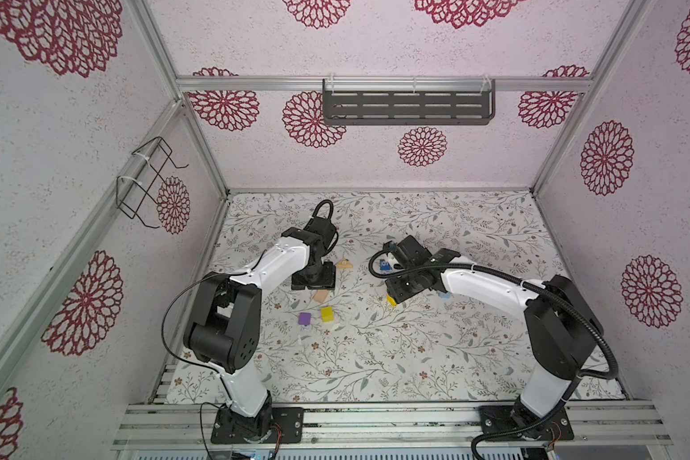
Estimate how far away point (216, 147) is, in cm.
113.2
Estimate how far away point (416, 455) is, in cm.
72.2
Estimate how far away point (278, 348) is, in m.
0.87
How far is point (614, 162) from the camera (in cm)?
91.3
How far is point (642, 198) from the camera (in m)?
0.82
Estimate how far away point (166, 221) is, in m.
0.94
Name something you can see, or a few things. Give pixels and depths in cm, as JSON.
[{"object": "yellow-green wood cube", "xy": [328, 315], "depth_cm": 91.1}, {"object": "aluminium base rail", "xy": [299, 426], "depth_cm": 75.1}]
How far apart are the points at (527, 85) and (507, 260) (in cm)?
52.1
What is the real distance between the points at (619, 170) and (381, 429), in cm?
90.1
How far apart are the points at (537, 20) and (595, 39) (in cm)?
17.2
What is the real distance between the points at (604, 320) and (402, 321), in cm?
58.8
